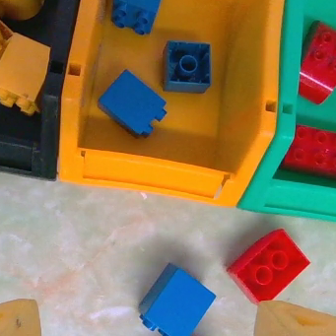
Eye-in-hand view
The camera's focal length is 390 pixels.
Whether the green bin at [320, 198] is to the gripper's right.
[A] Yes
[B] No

A

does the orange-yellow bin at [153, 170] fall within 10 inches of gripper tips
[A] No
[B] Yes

B

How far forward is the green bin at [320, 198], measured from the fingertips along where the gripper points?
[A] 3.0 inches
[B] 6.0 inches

B

